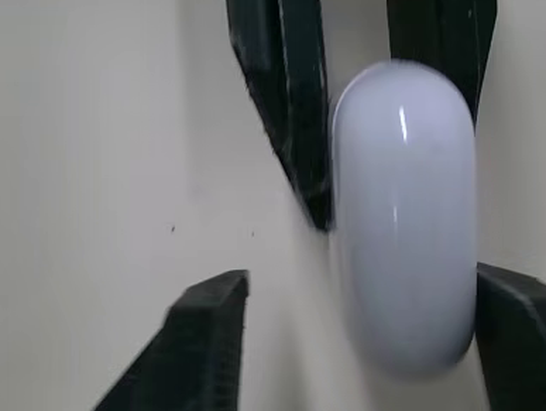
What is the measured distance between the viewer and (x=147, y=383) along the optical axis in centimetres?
6.9

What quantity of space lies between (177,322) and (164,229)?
7.7cm

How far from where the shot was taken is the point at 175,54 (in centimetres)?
16.4

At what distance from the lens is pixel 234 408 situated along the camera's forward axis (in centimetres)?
8.0

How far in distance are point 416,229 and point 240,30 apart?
4.6 centimetres

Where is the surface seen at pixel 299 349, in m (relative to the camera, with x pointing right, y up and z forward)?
(0.007, -0.037, 0.139)

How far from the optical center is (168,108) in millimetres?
161

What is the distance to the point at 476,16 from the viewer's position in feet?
0.333

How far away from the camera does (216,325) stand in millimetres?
75

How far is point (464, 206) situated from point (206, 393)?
45mm

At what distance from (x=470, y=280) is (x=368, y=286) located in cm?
1.6

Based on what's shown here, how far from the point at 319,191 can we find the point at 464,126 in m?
0.027

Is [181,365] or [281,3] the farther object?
[281,3]

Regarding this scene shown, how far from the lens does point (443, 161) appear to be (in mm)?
79

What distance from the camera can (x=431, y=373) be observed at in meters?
0.083

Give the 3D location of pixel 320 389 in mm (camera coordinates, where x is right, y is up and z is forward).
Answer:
(12, -46, 136)

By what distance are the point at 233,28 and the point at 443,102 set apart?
3.9 centimetres

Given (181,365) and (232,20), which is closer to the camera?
(181,365)

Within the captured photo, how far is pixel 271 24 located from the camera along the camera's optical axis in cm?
9.5

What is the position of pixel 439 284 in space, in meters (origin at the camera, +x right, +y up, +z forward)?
(0.024, -0.012, 0.079)
